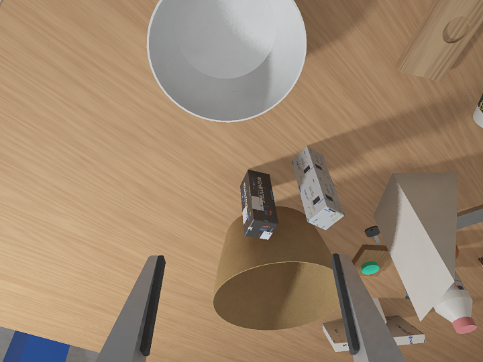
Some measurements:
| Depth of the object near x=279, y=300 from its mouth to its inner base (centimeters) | 11 centimeters |
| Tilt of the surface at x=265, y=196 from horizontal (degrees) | 90° |
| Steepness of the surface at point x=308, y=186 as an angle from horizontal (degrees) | 90° |
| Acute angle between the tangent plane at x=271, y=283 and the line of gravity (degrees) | 13° |
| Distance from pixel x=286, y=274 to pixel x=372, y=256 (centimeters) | 15 centimeters |
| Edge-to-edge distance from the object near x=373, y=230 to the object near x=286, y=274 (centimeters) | 8 centimeters |
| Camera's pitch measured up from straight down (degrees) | 43° |
